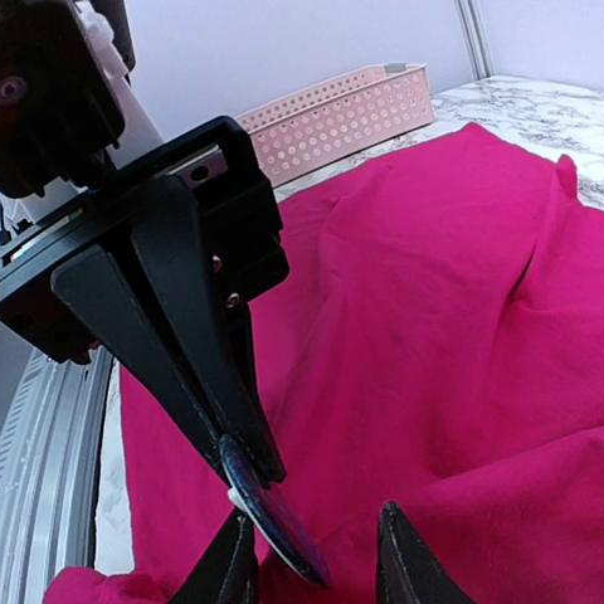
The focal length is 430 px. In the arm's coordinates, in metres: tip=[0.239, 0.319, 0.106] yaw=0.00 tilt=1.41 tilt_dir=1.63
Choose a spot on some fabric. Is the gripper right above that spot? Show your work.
Fabric: pixel (482, 346)
Going straight down, the gripper lands at: (365, 577)
Gap right in the picture ≈ 0.069 m
Gap up in the picture ≈ 0.113 m
Picture right, in the arm's axes = (cos(yaw), sin(yaw)) = (cos(0.00), sin(0.00)) = (1.000, 0.000)
Picture up, in the arm's axes = (-sin(yaw), cos(yaw)) = (0.000, 1.000)
Move = gap right * picture right + gap up * picture up = 0.069 * (1.000, 0.000) + 0.113 * (0.000, 1.000) = (0.069, 0.113) m
New position = tip + move = (0.239, 0.319) + (0.069, 0.113) = (0.308, 0.432) m
Distance to move = sqrt(0.069^2 + 0.113^2) = 0.132 m
Lined up (within 0.02 m)? 0.132 >= 0.02, so no
